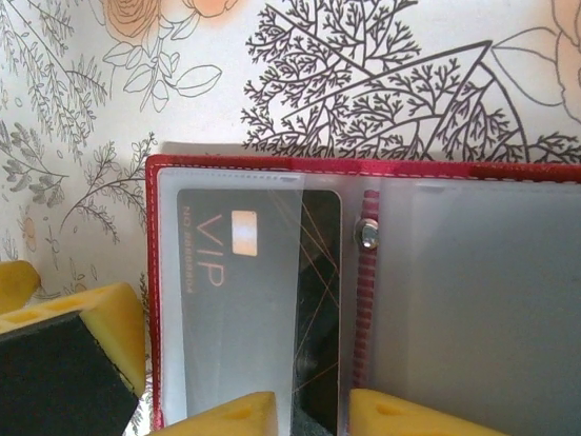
Does the flat black VIP card at <221, 279> fall short of being as far from the camera as the open red folding wallet at <495, 173>?

no

A cursor meant for the flat black VIP card at <221, 279> was placed on the open red folding wallet at <495, 173> by mistake. Which direction, as seen in this photo, corrects it: left or right?

left

Poking the open red folding wallet at <495, 173> so it drifts toward the flat black VIP card at <221, 279>: left or right side, as the camera sees it?

right

